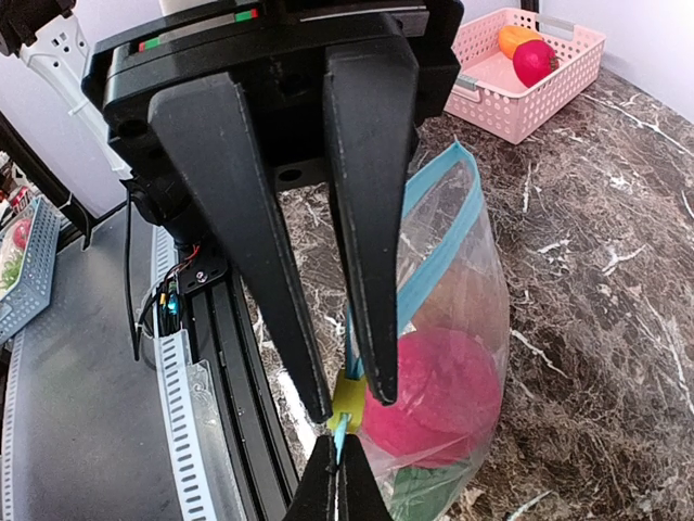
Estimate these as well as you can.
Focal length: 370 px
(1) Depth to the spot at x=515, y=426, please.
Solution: 26 centimetres.
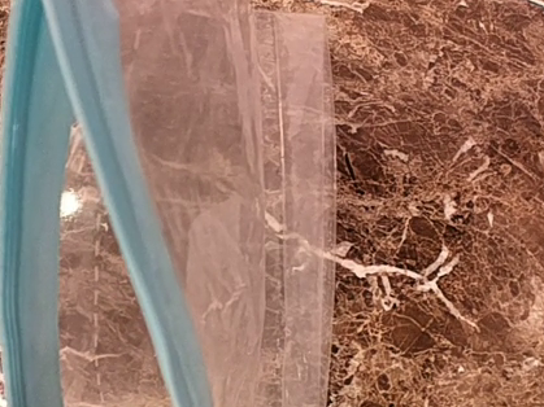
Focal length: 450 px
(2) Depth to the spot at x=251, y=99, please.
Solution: 26 centimetres.
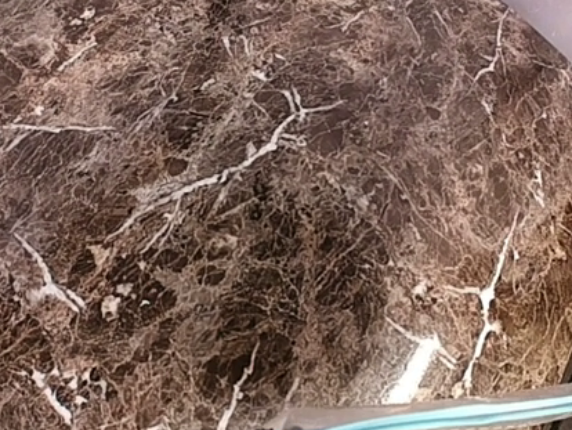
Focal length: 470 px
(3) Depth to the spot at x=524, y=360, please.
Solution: 36 centimetres.
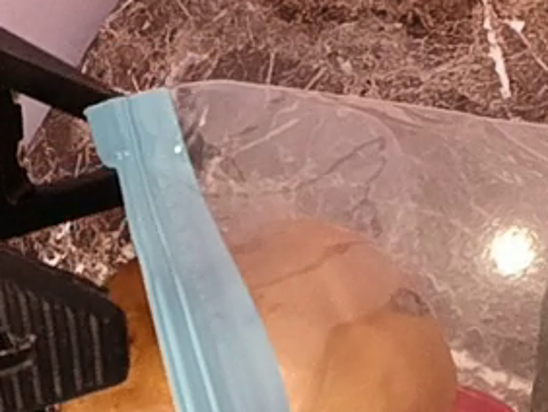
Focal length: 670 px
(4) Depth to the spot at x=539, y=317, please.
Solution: 25 centimetres.
